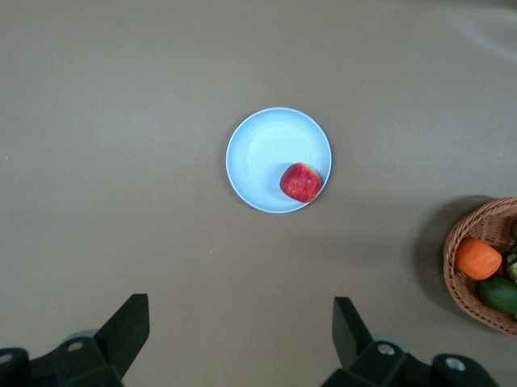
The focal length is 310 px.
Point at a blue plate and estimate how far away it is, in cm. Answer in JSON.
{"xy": [277, 137], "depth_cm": 60.4}
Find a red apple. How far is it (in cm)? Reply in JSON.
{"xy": [300, 181], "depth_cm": 56.8}
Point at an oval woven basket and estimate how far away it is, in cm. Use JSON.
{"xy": [489, 223], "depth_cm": 59.8}
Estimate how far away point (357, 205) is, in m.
0.623
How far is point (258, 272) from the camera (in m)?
0.641
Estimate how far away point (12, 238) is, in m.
0.642
